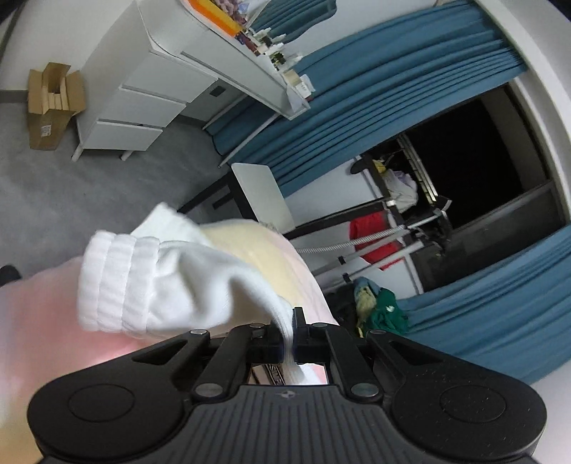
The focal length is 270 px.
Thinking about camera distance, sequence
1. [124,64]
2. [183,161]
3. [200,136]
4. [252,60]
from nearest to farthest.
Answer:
1. [124,64]
2. [252,60]
3. [183,161]
4. [200,136]

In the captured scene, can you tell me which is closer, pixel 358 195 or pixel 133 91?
pixel 133 91

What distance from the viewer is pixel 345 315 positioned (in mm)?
1564

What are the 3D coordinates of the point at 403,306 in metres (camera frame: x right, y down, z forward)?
(0.875, 0.422, 1.840)

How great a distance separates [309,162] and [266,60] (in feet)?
2.750

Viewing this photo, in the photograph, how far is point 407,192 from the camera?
2.228m

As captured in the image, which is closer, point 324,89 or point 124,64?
point 124,64

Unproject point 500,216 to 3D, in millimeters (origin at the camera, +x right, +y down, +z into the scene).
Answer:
(1657, -252, 1579)

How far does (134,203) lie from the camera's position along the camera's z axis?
3.819 feet

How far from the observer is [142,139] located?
1.066m

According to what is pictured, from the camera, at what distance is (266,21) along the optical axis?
112.2 centimetres

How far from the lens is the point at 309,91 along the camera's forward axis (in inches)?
63.05

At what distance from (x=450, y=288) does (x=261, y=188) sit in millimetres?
1470

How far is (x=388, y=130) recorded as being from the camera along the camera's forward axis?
1.626 meters

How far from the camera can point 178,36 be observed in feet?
2.053

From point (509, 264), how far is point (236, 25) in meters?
2.123

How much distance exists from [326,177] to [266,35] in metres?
1.093
